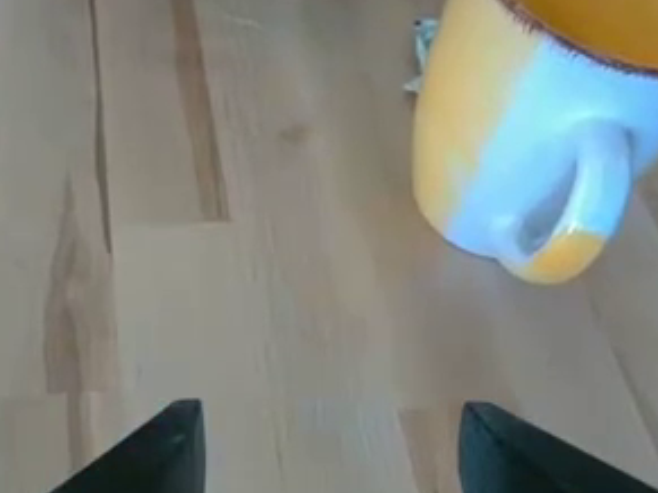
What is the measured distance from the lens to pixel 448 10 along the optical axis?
235 millimetres

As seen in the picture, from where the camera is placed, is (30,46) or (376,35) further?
(376,35)

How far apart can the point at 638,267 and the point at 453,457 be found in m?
0.121

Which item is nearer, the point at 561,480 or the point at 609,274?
the point at 561,480

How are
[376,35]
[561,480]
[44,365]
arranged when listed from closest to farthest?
[561,480] < [44,365] < [376,35]

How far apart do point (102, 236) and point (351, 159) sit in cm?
10.5

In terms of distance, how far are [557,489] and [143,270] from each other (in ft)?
0.639

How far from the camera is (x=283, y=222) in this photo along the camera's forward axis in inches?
10.83

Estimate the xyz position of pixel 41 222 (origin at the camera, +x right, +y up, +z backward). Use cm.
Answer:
(-10.1, 0.8, -25.2)

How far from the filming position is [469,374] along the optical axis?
0.253m

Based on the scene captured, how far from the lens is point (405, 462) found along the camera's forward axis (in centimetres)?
22.9

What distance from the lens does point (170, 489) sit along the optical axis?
0.077 metres

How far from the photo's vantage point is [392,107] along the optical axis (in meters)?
0.325

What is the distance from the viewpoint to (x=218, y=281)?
25.3cm

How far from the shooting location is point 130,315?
0.781 ft

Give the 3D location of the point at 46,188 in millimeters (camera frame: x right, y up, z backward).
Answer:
(-103, 21, -261)

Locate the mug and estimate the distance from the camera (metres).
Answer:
(568,84), 0.203 metres

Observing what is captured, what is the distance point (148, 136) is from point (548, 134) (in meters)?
0.151
